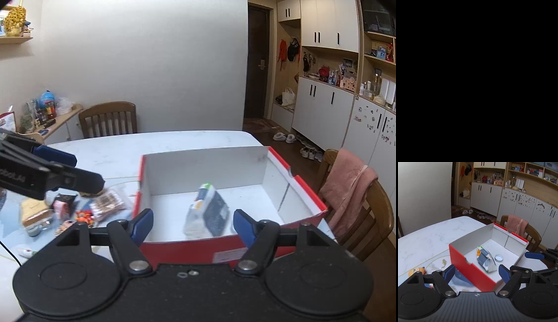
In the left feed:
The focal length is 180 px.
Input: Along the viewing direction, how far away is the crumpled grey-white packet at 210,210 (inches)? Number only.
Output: 11.9
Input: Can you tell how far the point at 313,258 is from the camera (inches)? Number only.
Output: 2.1
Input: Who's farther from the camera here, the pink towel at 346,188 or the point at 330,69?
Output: point at 330,69
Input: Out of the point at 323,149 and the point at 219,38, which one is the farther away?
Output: point at 323,149
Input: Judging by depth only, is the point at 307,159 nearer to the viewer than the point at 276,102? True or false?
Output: True
